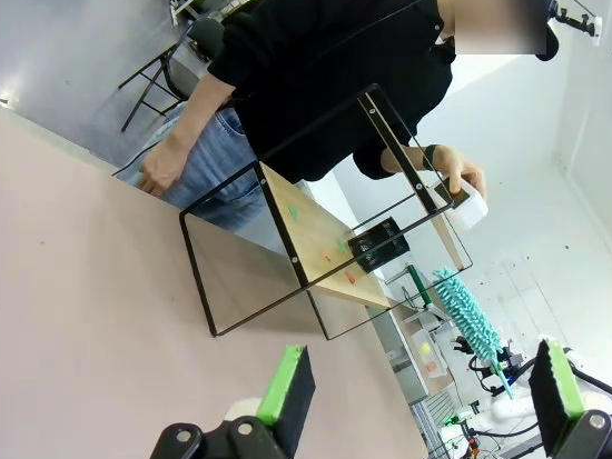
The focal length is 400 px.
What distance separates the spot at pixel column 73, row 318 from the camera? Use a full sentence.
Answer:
Seen from the camera, the spot at pixel column 73, row 318 lies at a depth of 0.402 meters.
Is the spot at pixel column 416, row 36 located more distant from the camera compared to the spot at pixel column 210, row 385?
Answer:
yep
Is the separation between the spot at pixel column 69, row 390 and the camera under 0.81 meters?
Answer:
yep
